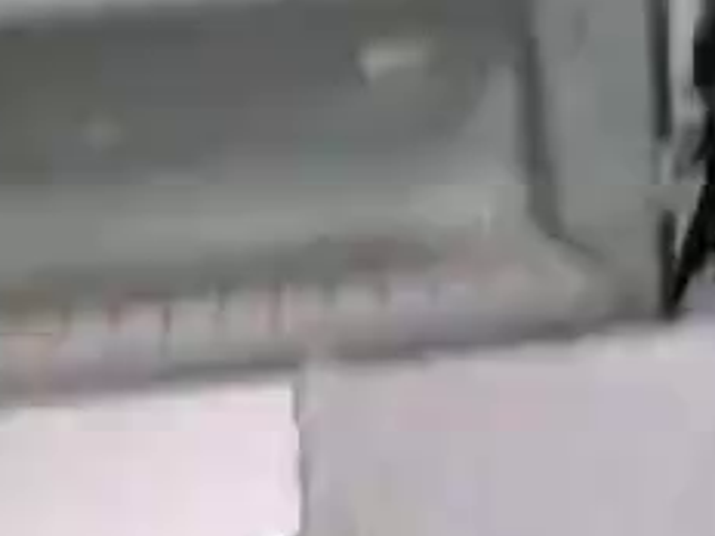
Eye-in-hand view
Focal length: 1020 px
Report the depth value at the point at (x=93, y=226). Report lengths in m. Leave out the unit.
1.40
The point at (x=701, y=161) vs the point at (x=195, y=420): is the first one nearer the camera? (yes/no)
no
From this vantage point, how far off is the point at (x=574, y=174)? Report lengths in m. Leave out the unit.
1.21
